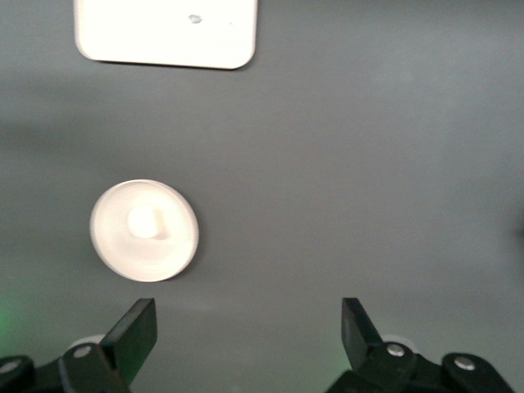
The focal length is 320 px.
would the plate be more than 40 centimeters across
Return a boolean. false
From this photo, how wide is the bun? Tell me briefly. Probably around 20.2 centimeters.
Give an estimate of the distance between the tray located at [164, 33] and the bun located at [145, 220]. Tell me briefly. ~32.9 centimeters
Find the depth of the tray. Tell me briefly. Maybe 53.9 centimeters.
